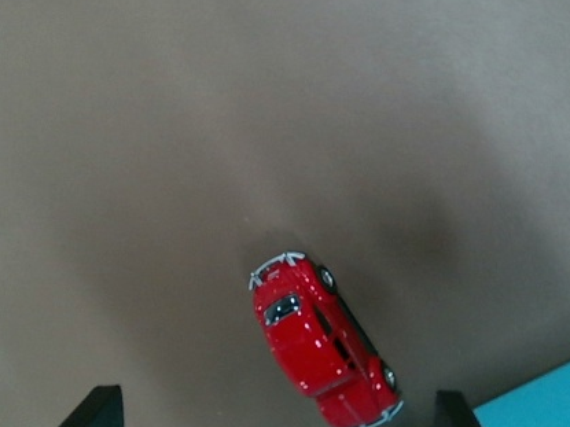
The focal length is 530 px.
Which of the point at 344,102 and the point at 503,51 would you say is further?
the point at 344,102

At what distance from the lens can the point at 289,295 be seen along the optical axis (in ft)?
0.961

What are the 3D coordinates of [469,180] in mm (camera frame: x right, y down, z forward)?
(102, -18, 289)

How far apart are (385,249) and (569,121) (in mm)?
121

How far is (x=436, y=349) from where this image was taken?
318mm

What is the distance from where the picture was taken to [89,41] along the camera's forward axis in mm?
330

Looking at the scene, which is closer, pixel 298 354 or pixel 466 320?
pixel 298 354

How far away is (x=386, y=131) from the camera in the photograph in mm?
295

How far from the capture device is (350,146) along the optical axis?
0.302m

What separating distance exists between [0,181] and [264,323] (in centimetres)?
21.4

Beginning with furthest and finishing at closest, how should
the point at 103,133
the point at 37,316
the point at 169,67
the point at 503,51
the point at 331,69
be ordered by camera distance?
the point at 37,316 → the point at 103,133 → the point at 169,67 → the point at 331,69 → the point at 503,51

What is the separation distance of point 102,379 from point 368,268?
21.6cm

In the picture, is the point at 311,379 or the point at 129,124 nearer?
the point at 311,379

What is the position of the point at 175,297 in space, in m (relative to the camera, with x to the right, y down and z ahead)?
(-0.072, 0.056, 0.359)

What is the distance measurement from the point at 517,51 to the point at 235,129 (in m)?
0.162

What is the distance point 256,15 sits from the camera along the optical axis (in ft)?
0.980

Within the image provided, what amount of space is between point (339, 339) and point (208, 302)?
0.340 ft

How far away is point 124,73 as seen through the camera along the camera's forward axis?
329 millimetres

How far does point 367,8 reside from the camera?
282 millimetres

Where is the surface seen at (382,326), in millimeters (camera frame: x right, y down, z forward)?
(60, 69, 324)

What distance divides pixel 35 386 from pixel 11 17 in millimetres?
264

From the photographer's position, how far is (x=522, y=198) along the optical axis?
284 mm

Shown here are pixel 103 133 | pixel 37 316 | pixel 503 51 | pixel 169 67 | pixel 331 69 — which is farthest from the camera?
pixel 37 316
